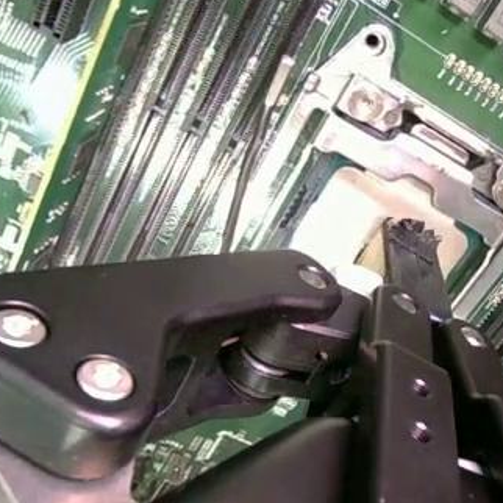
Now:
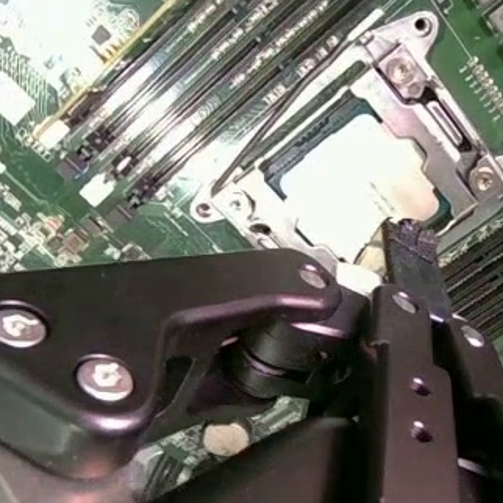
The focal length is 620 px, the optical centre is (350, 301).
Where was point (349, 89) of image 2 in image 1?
[314, 146]
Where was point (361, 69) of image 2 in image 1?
[321, 118]
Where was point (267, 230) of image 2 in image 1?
hidden
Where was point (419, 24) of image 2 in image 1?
[370, 41]
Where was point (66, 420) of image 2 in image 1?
on the gripper
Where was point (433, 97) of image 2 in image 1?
[416, 120]
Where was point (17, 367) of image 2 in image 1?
on the gripper
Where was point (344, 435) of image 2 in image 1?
on the gripper
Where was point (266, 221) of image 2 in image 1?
hidden
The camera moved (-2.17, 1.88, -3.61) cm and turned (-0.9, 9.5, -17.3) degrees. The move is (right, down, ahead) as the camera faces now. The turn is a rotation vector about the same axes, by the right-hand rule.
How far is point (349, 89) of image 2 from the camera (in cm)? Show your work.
Match in image 1: (314, 146)
Lens distortion: small
Corrected for the turn = (314, 146) rotated by (0.9, -9.5, 17.3) degrees = (261, 114)
Disparity in x = 261 − 349 = -88 px
Pixels from centre = 261 − 350 = -89 px
Depth = (focal length × move right − pixels from centre × move ahead) / disparity = (620 × (-2.17) − (-89) × (-3.61)) / (-88) = (-1345.4 − 321.29) / (-88) = -1666.69 / (-88) = 18.9 cm
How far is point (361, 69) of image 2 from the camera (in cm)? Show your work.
Match in image 1: (321, 118)
Lens distortion: small
Corrected for the turn = (321, 118) rotated by (0.9, -9.5, 17.3) degrees = (276, 89)
Disparity in x = 276 − 361 = -85 px
Pixels from centre = 276 − 350 = -74 px
Depth = (focal length × move right − pixels from centre × move ahead) / disparity = (620 × (-2.17) − (-74) × (-3.61)) / (-85) = (-1345.4 − 267.14) / (-85) = -1612.54 / (-85) = 19.0 cm
